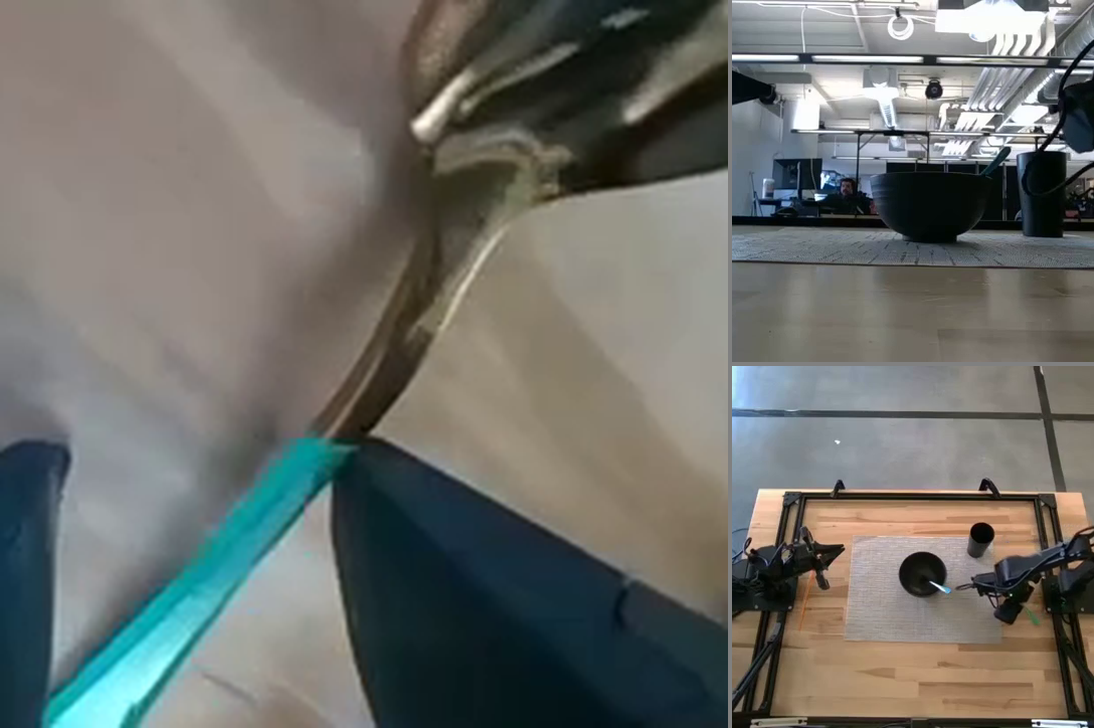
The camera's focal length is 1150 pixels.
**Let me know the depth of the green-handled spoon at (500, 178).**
Roughly 9 cm

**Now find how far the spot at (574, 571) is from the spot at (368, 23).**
Roughly 4 cm

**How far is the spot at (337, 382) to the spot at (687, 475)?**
Roughly 4 cm

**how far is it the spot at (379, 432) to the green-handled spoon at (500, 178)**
Roughly 3 cm

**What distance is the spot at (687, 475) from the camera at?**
Roughly 12 cm

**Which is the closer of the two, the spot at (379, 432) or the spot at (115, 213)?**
The spot at (115, 213)

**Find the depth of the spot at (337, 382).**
Roughly 10 cm

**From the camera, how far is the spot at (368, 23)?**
Roughly 8 cm

